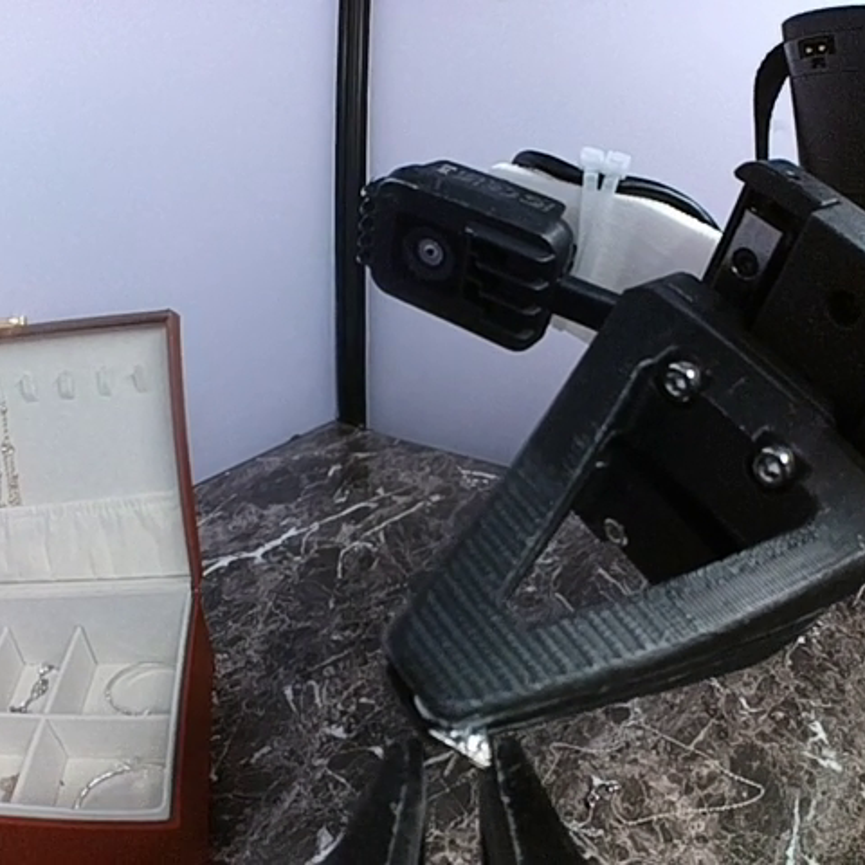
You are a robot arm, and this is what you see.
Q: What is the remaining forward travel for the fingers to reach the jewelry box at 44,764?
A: 0.093 m.
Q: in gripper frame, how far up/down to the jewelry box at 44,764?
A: 0.173 m down.
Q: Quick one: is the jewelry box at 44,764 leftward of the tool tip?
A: Yes.
